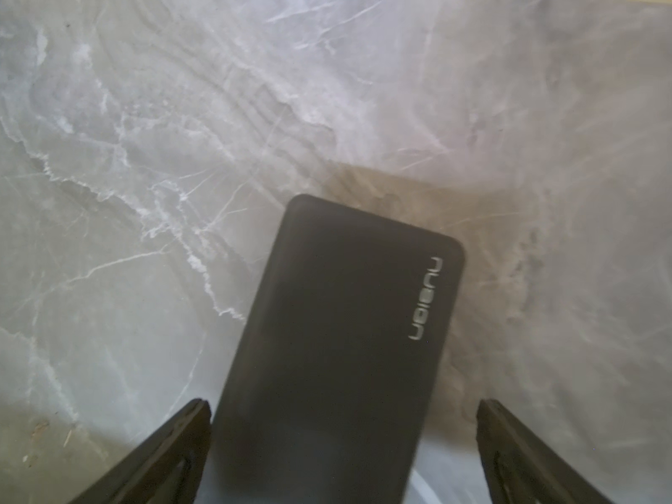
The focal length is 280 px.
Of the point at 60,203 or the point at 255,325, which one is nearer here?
the point at 255,325

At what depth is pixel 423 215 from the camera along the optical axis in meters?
0.128

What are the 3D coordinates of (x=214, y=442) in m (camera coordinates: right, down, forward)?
(-0.043, 0.063, 0.100)

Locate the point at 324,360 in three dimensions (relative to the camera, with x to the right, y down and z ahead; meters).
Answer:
(-0.004, 0.036, 0.100)

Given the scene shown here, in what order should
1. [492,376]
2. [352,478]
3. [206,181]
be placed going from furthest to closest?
1. [206,181]
2. [492,376]
3. [352,478]

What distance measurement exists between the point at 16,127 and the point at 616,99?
0.315 meters

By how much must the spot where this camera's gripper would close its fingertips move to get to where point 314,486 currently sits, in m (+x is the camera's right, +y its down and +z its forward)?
(-0.007, 0.022, -0.001)

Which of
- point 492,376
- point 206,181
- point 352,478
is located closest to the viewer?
point 352,478

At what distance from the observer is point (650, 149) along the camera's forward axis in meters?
0.121

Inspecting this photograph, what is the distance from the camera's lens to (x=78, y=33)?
0.563 feet

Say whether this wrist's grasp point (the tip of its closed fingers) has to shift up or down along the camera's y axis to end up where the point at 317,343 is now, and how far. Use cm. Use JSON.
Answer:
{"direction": "up", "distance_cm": 2.1}

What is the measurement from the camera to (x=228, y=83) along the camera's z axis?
153 millimetres

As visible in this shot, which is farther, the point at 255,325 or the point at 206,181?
the point at 206,181

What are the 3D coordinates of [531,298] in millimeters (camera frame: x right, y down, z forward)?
(81, 18, 117)

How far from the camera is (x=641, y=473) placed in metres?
0.102

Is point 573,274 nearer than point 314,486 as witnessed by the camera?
No

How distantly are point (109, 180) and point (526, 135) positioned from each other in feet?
0.689

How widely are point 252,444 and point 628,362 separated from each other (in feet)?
0.471

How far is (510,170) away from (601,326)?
0.069m

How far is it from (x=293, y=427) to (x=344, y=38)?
17.0 cm

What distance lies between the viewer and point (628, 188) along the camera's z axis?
120mm

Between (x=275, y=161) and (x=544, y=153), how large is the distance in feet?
0.406

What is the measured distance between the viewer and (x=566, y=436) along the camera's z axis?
10.7 cm

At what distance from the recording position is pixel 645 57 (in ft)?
0.422

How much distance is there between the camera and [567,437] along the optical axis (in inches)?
4.21

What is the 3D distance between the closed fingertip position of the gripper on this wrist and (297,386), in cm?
1.6

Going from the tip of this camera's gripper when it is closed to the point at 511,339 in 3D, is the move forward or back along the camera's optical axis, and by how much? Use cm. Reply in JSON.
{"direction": "forward", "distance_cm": 2.0}
